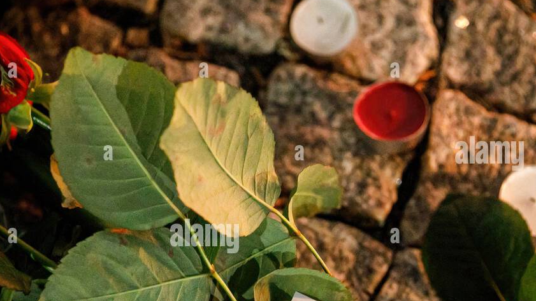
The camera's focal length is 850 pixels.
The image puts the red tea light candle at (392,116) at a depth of 448 mm.
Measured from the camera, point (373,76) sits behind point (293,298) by 162 mm.
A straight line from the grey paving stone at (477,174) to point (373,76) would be 78 mm long.
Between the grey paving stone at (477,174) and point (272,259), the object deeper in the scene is the grey paving stone at (477,174).
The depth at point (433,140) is 454 mm.
